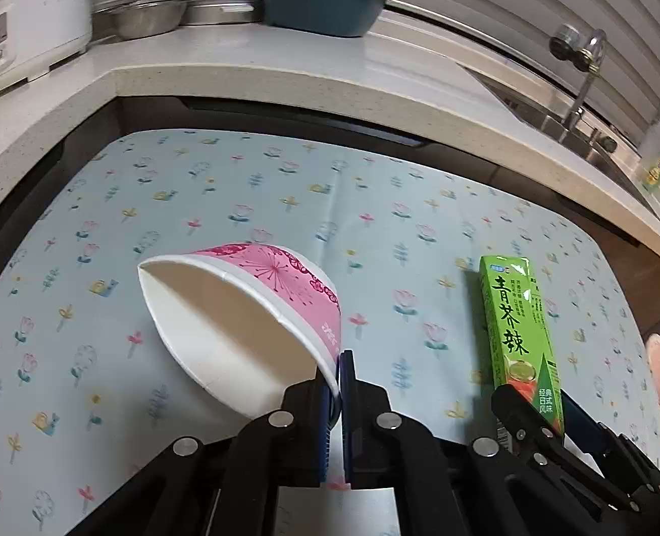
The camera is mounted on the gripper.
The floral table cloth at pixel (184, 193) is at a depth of 9.2 in.
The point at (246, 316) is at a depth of 5.4 in.
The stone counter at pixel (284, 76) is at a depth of 10.9 in.
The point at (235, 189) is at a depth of 9.7 in.
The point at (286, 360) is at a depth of 5.4 in.
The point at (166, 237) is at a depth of 7.9 in.
